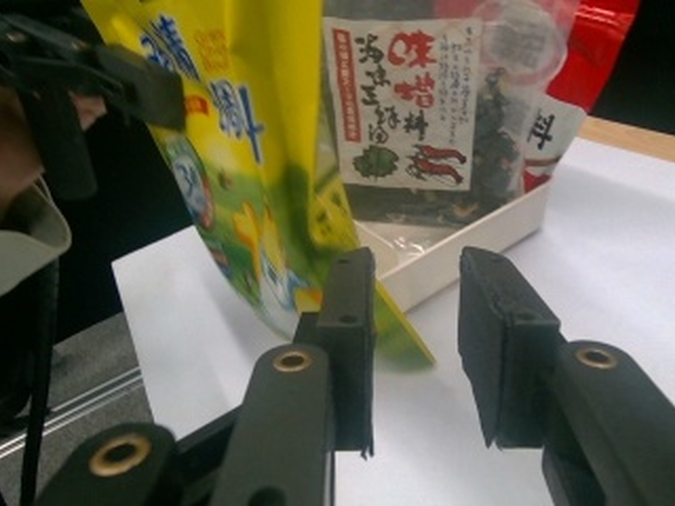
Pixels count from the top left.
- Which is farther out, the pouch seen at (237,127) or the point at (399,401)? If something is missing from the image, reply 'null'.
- Of the pouch seen at (237,127) and the point at (399,401), the one with the larger depth is the point at (399,401).
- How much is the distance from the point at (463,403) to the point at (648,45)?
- Taking depth into account, the point at (463,403) and the point at (648,45) are 61.7 inches apart.
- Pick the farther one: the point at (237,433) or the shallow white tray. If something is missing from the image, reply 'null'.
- Of the pair the point at (237,433) and the shallow white tray, the one farther out is the shallow white tray.
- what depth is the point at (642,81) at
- The estimated depth of the point at (642,81) from the camera is 54.6 inches.
